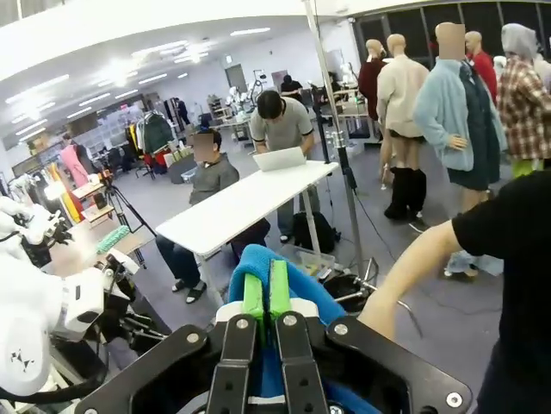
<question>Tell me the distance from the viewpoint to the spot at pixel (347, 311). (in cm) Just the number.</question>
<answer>201.4</answer>
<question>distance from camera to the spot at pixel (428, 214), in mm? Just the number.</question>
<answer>2797</answer>
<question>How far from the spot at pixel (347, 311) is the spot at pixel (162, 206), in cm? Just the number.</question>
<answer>352.5</answer>
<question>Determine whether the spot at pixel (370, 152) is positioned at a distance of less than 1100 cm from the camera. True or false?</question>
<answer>True.</answer>
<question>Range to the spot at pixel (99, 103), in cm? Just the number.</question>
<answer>512.2</answer>
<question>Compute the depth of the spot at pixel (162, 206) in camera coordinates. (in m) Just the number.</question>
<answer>4.623</answer>
